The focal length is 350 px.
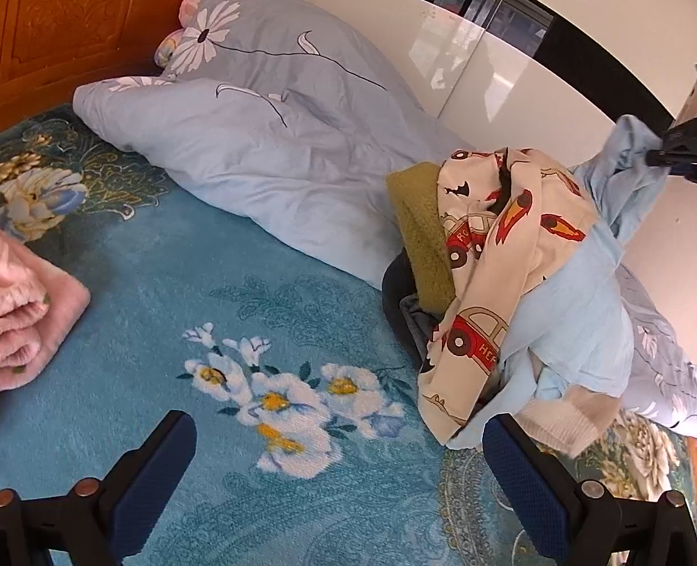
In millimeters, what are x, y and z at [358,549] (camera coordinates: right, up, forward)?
(11, -219, 225)

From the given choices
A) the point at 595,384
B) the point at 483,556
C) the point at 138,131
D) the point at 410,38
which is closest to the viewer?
the point at 483,556

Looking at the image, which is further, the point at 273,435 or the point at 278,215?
the point at 278,215

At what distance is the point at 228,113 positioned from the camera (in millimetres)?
429

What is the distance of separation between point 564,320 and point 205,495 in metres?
0.347

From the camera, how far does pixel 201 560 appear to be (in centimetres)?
17.7

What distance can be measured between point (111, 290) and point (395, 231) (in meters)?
0.377

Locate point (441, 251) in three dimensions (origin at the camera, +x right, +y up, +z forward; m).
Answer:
(0.095, 0.033, 0.348)

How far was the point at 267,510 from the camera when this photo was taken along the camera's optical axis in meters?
0.228

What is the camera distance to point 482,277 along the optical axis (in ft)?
0.964

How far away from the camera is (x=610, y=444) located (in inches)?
16.66

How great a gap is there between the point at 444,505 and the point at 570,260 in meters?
0.259

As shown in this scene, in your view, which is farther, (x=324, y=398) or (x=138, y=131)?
(x=138, y=131)

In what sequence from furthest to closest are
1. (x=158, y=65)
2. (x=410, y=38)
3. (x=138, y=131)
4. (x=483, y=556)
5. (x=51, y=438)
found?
(x=410, y=38) > (x=158, y=65) > (x=138, y=131) > (x=483, y=556) > (x=51, y=438)

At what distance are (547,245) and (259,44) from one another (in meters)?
0.748

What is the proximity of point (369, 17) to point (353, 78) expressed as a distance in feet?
2.627

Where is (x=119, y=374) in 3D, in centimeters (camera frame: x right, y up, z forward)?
(-20.7, -8.0, 25.5)

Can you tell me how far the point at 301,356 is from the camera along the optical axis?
349 mm

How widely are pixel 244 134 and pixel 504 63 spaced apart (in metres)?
1.351

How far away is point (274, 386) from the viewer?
314 millimetres

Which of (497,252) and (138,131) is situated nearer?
(497,252)

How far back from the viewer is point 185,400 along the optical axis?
0.885 feet

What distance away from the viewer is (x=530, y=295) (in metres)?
0.278
